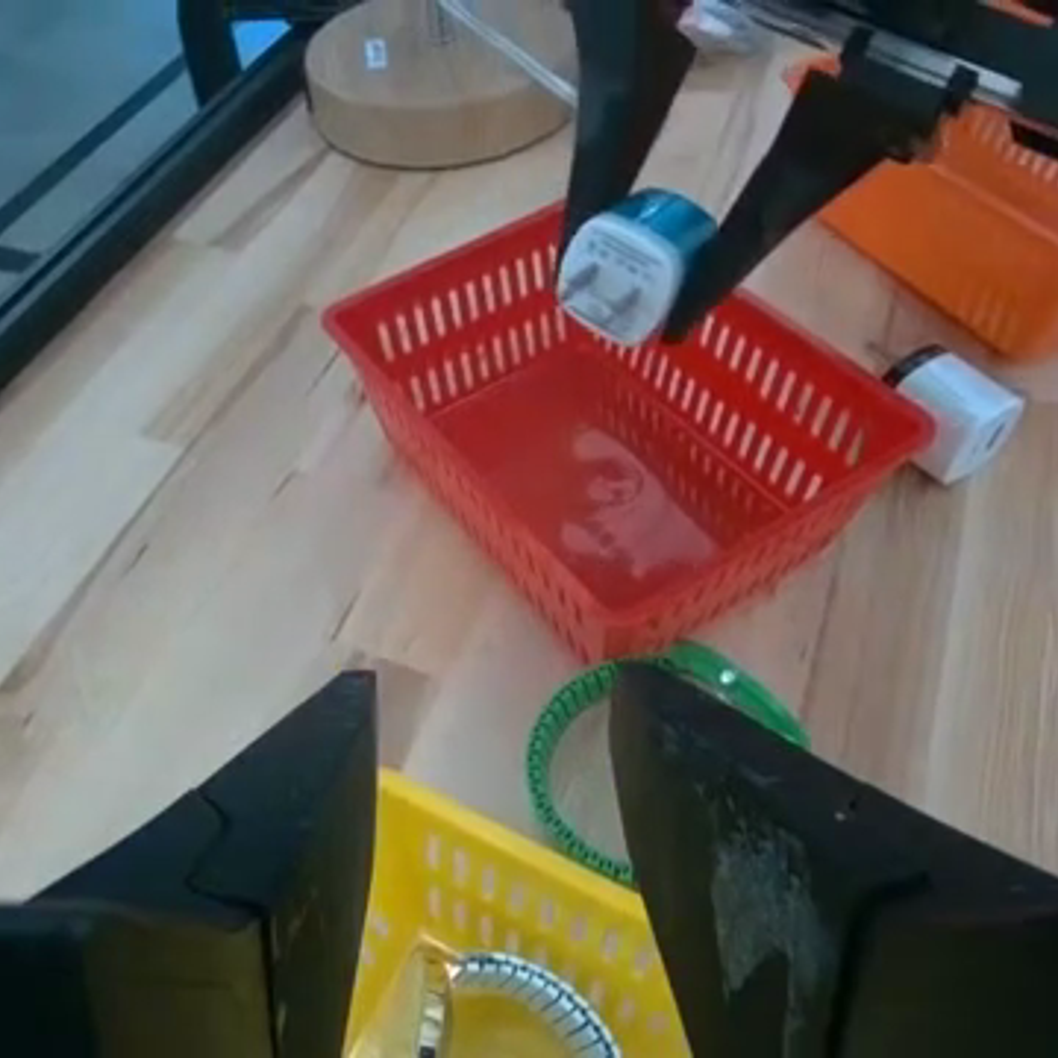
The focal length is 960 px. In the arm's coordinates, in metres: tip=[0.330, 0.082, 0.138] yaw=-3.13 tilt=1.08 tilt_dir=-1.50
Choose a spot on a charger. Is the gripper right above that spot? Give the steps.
Charger: at (639, 260)
Going straight down, the gripper lands at: (537, 1019)
Gap right in the picture: about 0.041 m
Gap up in the picture: about 0.153 m
Picture right, in the arm's axes = (cos(yaw), sin(yaw)) = (cos(-3.13), sin(-3.13)) = (-1.000, -0.012)
Picture up, in the arm's axes = (-sin(yaw), cos(yaw)) = (0.012, -1.000)
Move = gap right * picture right + gap up * picture up = 0.041 * (-1.000, -0.012) + 0.153 * (0.012, -1.000) = (-0.039, -0.153) m
New position = tip + move = (0.330, 0.082) + (-0.039, -0.153) = (0.291, -0.071) m
Length of the move = sqrt((-0.039)^2 + (-0.153)^2) = 0.158 m
Lined up (within 0.02 m)? 0.158 >= 0.02, so no
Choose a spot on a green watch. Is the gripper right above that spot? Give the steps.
Green watch: at (574, 771)
Going straight down, the gripper lands at: (537, 1019)
Gap right in the picture: about 0.016 m
Gap up in the picture: about 0.069 m
Picture right, in the arm's axes = (cos(yaw), sin(yaw)) = (cos(-3.13), sin(-3.13)) = (-1.000, -0.012)
Picture up, in the arm's axes = (-sin(yaw), cos(yaw)) = (0.012, -1.000)
Move = gap right * picture right + gap up * picture up = 0.016 * (-1.000, -0.012) + 0.069 * (0.012, -1.000) = (-0.015, -0.069) m
New position = tip + move = (0.330, 0.082) + (-0.015, -0.069) = (0.315, 0.013) m
Length of the move = sqrt((-0.015)^2 + (-0.069)^2) = 0.071 m
Lined up (within 0.02 m)? 0.071 >= 0.02, so no
